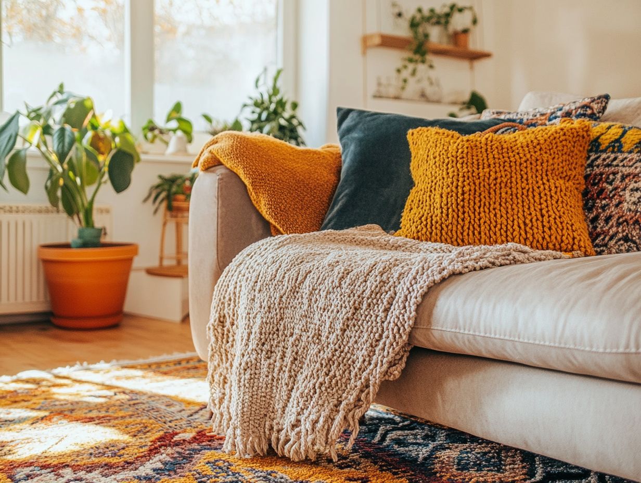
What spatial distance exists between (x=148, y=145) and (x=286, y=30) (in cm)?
110

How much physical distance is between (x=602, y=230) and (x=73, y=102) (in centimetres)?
216

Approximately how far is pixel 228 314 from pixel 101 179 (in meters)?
1.68

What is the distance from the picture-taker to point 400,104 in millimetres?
3912

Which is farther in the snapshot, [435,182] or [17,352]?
[17,352]

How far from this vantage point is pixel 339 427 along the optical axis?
1181 mm

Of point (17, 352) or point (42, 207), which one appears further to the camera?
point (42, 207)

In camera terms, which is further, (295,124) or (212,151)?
(295,124)

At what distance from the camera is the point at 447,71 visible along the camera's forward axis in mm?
4090

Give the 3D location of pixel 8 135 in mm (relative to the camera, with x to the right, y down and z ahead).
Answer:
(-1218, -416, 2635)

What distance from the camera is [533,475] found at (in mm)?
1242

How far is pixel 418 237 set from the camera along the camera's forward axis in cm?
149

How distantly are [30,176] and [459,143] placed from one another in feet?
7.17

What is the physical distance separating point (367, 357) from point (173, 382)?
95 cm

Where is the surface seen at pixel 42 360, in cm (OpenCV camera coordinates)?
(-92, 40, 225)

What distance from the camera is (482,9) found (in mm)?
4184

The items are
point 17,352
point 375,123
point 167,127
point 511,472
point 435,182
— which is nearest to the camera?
point 511,472

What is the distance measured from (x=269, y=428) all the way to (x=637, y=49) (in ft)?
9.97

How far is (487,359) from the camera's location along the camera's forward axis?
1108mm

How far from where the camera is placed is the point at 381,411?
167 cm

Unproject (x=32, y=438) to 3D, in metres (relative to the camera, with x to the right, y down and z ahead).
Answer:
(-0.61, 0.42, 1.44)

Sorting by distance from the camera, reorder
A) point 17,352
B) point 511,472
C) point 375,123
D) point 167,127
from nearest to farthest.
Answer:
point 511,472 < point 375,123 < point 17,352 < point 167,127

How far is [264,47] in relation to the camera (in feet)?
12.5
